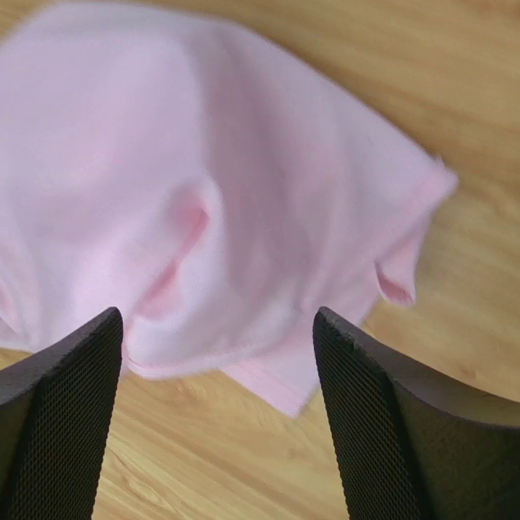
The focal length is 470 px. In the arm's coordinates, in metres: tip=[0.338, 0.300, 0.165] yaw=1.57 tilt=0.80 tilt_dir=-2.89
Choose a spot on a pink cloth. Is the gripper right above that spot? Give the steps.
Pink cloth: at (155, 177)
Spot straight below the gripper: (268, 270)
Error right in the image ≈ -0.048 m
Error up in the image ≈ 0.047 m
Image right, in the arm's axes = (cos(yaw), sin(yaw)) = (cos(1.57), sin(1.57)) = (0.001, 1.000)
Image up, in the arm's axes = (-sin(yaw), cos(yaw)) = (-1.000, 0.001)
Move = error right × image right + error up × image up = -0.048 × (0.001, 1.000) + 0.047 × (-1.000, 0.001) = (-0.047, -0.048) m
Goal = tip + move = (0.338, 0.300) + (-0.047, -0.048) = (0.291, 0.252) m
Length of the move = √((-0.047)² + (-0.048)²) = 0.067 m
Lined up (within 0.02 m)? 0.067 ≥ 0.02, so no
